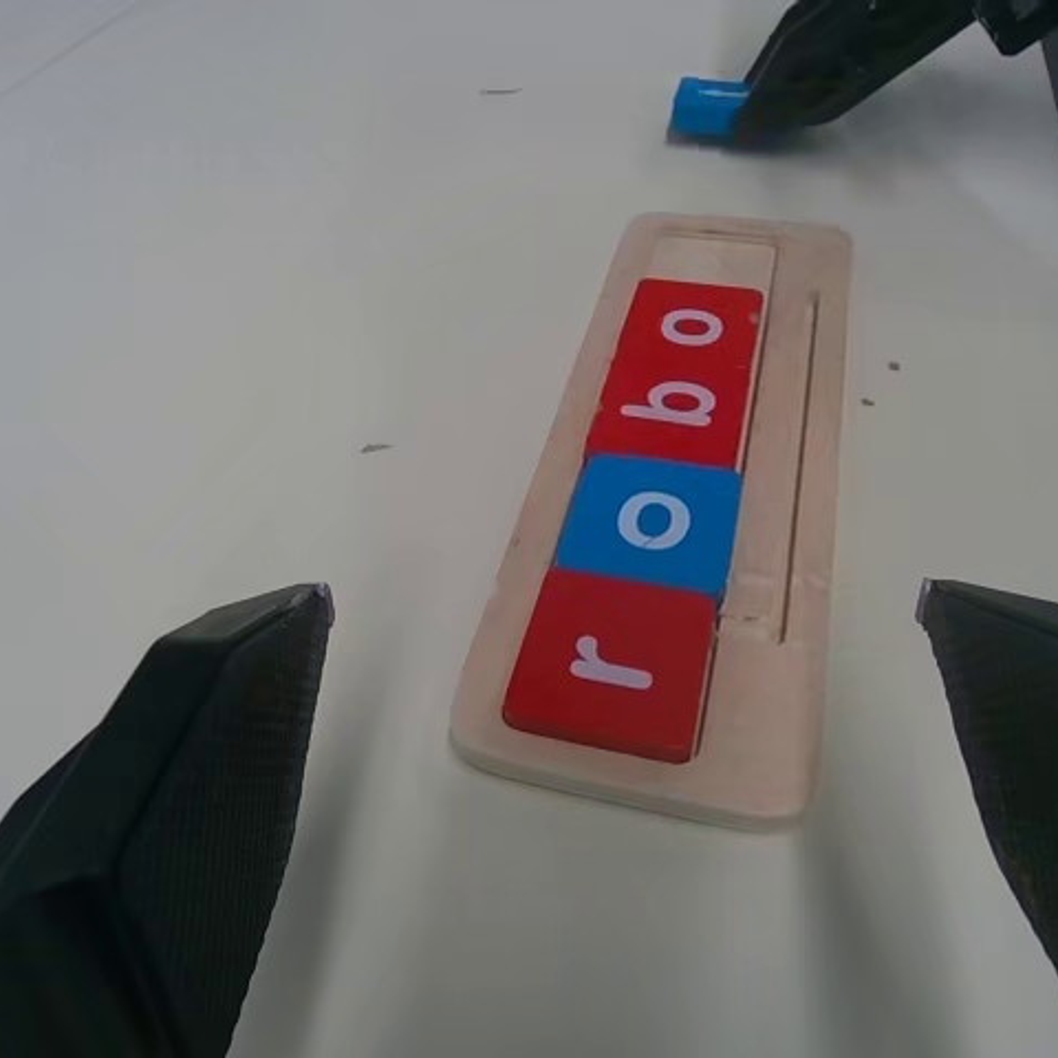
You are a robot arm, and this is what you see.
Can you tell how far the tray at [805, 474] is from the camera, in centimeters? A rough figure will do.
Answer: Around 19 centimeters.
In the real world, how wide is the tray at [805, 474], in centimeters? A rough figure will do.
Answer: The tray at [805, 474]: about 6 centimeters.
